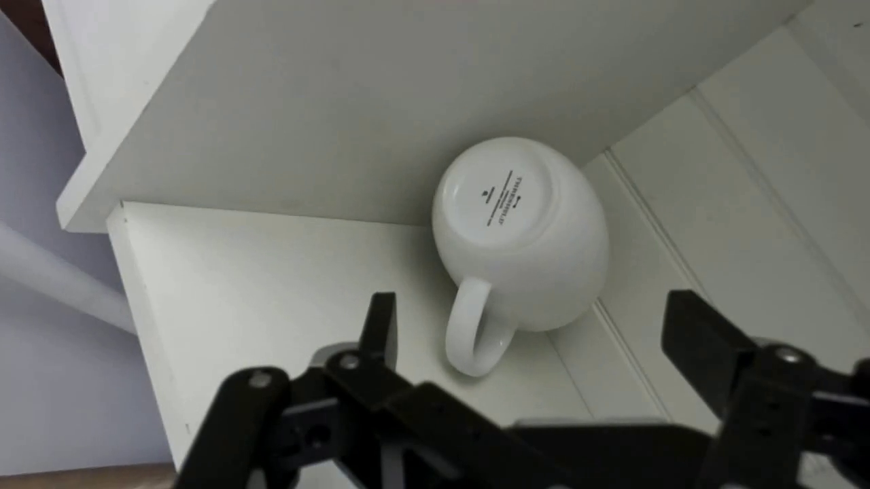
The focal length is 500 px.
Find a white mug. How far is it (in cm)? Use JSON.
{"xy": [537, 257], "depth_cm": 25.6}
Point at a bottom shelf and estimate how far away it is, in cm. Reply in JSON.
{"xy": [272, 285], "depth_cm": 20.9}
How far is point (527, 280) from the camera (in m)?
0.263
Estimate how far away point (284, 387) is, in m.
0.105
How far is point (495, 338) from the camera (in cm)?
29.0
